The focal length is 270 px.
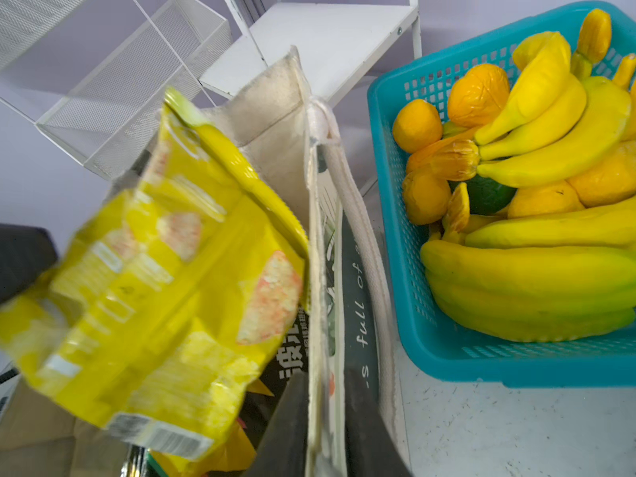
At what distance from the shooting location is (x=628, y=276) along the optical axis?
0.585ft

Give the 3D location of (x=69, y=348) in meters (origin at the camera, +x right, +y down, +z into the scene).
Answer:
(-0.089, 0.037, 0.099)

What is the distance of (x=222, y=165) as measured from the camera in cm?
12.5

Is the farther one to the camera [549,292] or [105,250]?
[549,292]

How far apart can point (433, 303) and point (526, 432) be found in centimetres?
12.1

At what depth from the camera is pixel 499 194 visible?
261 mm

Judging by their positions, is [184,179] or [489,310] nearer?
[184,179]

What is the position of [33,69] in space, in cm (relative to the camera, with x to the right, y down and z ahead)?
(-44.6, -24.9, 42.1)

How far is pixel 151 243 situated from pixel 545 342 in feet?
0.994

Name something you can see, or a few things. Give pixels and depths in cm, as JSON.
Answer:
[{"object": "small yellow snack packet", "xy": [177, 268], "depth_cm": 11.3}]

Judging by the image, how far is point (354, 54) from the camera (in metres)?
0.300

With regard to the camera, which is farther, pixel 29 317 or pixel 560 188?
pixel 560 188

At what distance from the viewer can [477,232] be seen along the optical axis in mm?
247

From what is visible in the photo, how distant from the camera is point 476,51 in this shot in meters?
0.321

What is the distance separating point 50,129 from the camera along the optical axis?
44.5cm

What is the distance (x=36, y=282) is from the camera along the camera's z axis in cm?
11.1

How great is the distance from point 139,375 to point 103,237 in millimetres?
56

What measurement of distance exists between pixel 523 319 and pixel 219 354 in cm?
23.2
